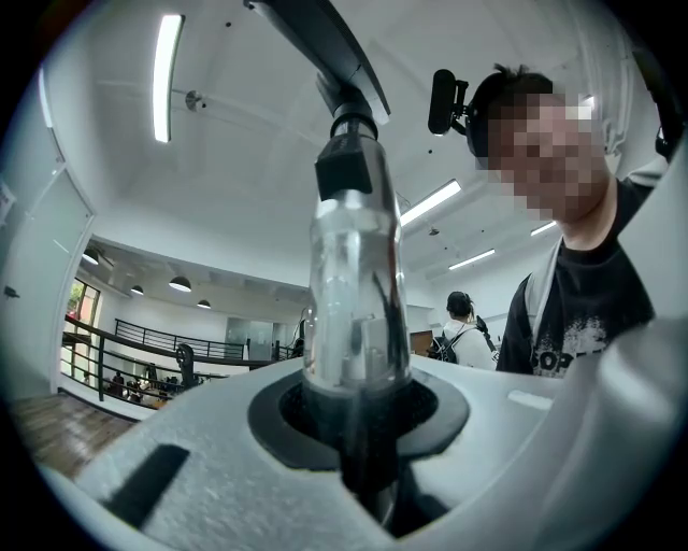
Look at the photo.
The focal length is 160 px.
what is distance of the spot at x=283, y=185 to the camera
The spot at x=283, y=185 sits about 2.42 metres away.

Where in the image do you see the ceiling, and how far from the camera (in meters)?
x=248, y=161, 1.93 metres

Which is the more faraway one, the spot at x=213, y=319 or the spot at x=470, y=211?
the spot at x=213, y=319

